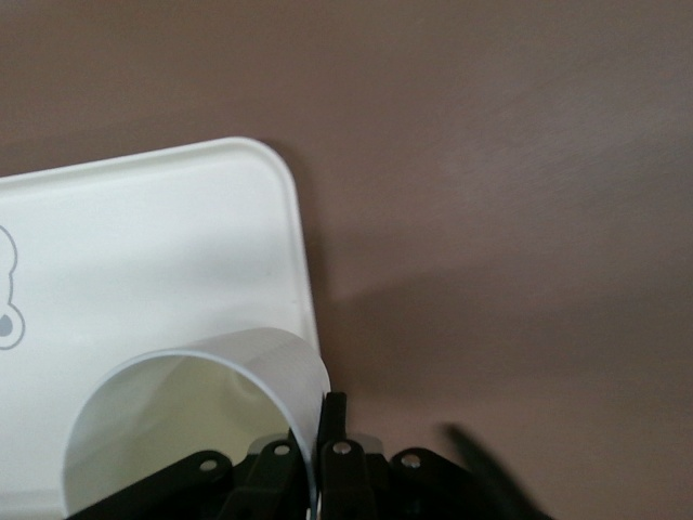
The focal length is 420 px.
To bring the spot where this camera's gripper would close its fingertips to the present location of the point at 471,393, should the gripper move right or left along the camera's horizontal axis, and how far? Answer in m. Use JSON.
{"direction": "right", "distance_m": 0.080}

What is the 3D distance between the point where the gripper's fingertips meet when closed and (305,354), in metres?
0.03

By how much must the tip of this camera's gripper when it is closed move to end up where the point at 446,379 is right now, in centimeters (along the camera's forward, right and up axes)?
(7.3, 6.6, -0.7)

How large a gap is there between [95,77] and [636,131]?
298 millimetres

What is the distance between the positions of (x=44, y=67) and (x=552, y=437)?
362 millimetres

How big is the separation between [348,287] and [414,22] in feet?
0.48

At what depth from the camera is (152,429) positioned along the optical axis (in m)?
0.16

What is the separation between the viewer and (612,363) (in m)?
0.23

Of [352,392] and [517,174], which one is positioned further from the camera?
[352,392]

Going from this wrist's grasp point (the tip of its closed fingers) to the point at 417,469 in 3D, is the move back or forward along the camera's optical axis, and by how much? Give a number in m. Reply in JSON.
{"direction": "back", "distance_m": 0.059}

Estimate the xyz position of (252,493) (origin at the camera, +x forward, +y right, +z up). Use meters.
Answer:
(0.092, -0.021, -0.051)

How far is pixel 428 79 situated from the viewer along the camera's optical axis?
22.1cm

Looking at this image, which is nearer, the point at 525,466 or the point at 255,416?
the point at 255,416

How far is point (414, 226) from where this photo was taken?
0.755 feet

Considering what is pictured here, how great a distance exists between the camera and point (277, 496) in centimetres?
9.0

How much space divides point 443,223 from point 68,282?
22.8cm

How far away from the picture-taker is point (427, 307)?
23.4cm

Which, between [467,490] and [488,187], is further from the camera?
[488,187]

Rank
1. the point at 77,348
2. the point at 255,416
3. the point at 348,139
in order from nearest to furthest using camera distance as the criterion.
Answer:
the point at 255,416 < the point at 348,139 < the point at 77,348

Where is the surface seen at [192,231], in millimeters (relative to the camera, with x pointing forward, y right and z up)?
(242, -91, 18)

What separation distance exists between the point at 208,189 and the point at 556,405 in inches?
9.04

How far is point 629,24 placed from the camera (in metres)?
0.21

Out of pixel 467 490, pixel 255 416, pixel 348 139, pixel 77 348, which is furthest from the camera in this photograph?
pixel 77 348

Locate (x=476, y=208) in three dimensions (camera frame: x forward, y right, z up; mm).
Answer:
(225, 69, 29)

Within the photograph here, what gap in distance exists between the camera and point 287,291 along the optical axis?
0.24 metres

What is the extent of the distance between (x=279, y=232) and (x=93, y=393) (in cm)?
13.1

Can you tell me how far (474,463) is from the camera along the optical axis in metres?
0.24
